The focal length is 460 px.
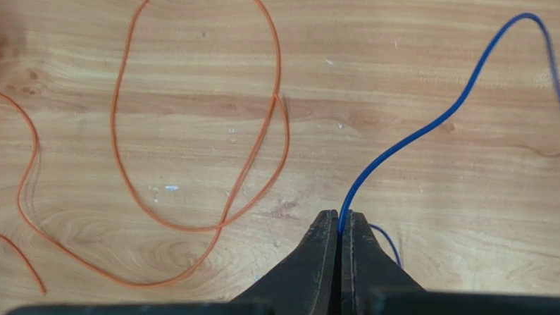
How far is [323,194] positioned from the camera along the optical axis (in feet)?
0.914

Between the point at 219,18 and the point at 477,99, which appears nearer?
the point at 477,99

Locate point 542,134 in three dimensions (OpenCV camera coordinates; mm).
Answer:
(153, -14, 248)

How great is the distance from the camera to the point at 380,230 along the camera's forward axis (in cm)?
26.8

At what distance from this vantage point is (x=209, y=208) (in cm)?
29.6

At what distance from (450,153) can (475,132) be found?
1.9 cm

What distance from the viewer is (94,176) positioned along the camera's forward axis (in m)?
0.317

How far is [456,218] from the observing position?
25.8 cm

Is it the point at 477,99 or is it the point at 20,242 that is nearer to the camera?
the point at 477,99

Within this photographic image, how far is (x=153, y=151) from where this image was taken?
12.12 inches

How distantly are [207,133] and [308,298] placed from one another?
230 mm

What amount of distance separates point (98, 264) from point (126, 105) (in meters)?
0.106

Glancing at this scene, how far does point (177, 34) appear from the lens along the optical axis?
30.8 centimetres

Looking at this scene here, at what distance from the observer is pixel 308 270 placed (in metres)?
0.094

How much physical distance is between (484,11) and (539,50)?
0.130 ft

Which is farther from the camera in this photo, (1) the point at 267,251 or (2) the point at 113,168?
(2) the point at 113,168

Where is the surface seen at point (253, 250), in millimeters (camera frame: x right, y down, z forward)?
(-15, 58, 287)

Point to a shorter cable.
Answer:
[420, 132]
